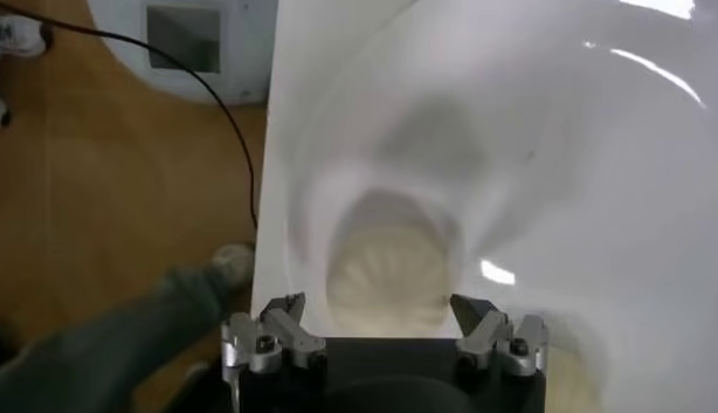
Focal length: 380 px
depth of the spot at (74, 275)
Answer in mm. 1213mm
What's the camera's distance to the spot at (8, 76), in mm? 1161mm
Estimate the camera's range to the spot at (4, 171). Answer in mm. 1199mm
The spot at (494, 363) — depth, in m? 0.150m
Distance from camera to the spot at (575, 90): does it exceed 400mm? no
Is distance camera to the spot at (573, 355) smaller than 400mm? yes
